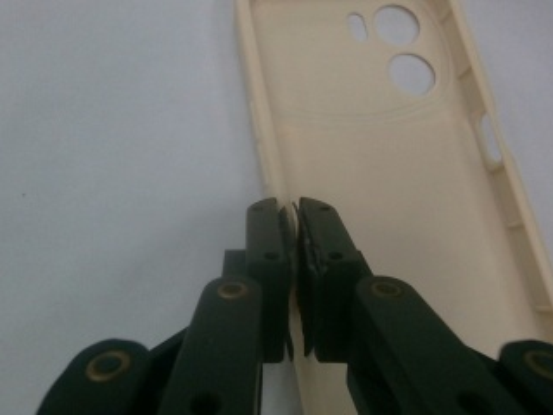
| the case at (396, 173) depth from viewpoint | 12 cm |
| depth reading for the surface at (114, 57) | 12 cm |
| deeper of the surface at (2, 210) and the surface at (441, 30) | the surface at (441, 30) |
